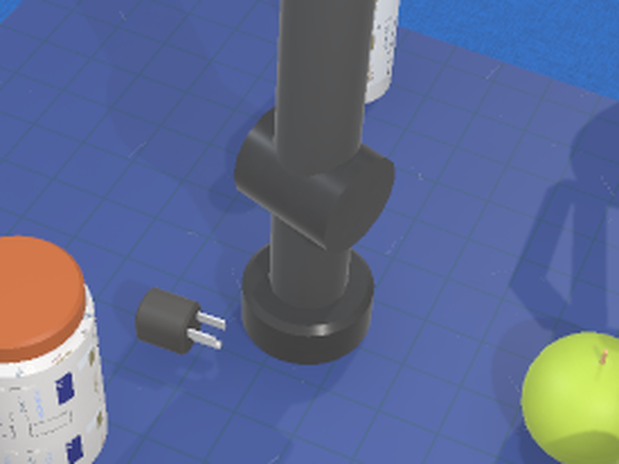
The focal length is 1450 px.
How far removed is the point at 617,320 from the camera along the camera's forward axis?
86.3 cm

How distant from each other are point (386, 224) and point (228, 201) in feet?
0.327

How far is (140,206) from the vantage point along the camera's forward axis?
910 millimetres

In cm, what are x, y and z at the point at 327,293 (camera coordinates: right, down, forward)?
(1.0, 3.5, 81.0)

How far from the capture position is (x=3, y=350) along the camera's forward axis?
0.681m

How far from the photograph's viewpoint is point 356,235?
0.770 m

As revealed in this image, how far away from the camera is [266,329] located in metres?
0.817

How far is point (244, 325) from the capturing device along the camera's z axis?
84.4cm

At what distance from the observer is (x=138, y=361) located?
0.831 m

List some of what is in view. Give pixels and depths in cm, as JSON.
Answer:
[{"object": "jar", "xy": [21, 361], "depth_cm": 68.9}]

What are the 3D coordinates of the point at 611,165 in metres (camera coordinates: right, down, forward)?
(0.199, -0.044, 0.951)

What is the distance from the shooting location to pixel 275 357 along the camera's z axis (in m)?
0.830
